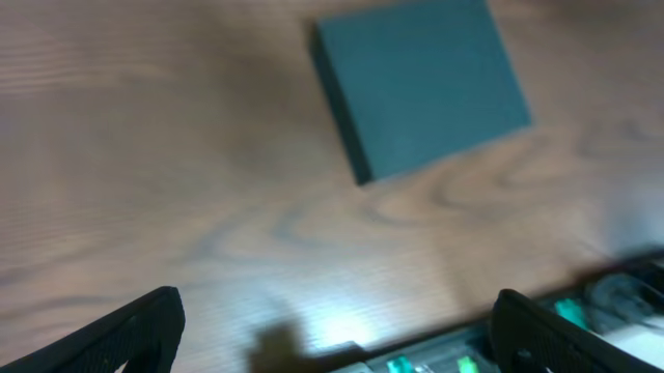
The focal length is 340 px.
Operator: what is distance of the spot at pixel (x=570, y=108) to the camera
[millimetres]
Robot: 485 millimetres
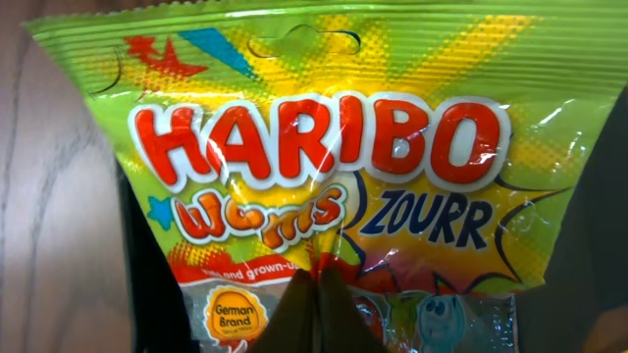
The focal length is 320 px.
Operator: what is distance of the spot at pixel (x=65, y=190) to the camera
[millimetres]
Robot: 197 millimetres
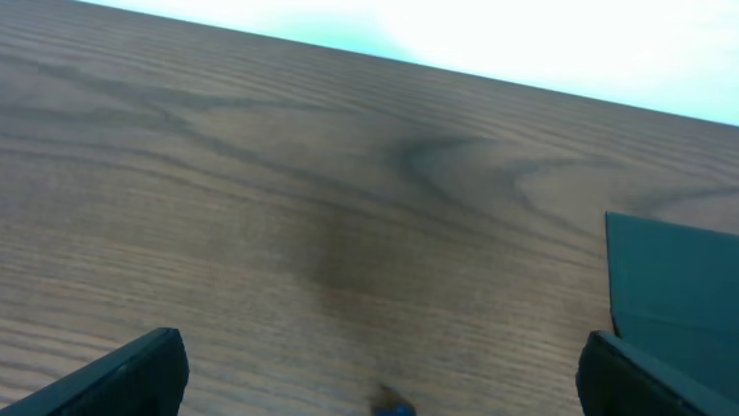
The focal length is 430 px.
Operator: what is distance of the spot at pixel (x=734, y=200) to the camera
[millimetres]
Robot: 341 millimetres
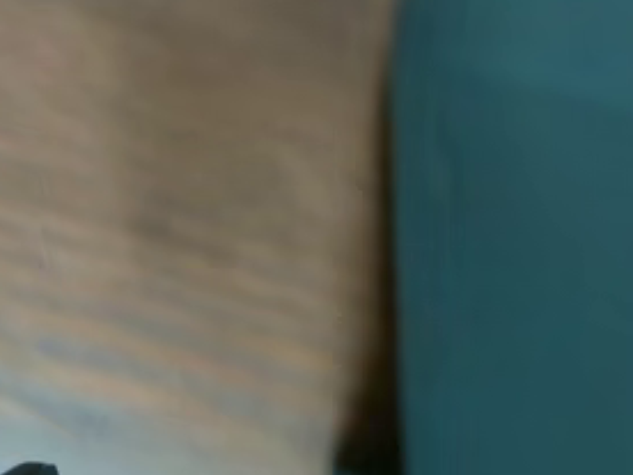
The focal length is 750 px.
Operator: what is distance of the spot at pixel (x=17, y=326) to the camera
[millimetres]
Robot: 254 millimetres
